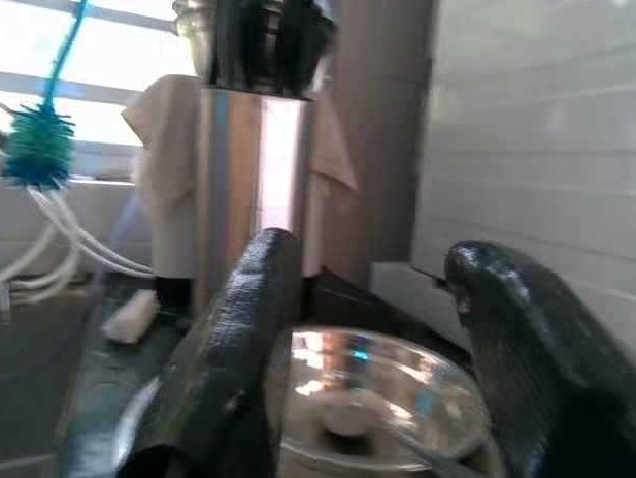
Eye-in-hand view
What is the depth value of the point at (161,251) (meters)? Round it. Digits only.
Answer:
0.46
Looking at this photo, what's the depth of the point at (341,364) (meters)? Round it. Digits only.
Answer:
0.29
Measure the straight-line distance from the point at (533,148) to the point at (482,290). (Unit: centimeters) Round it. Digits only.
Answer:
38
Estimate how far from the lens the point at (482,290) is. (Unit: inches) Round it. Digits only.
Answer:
3
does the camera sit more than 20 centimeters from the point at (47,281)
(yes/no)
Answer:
Yes
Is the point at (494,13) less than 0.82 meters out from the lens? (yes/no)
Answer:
Yes
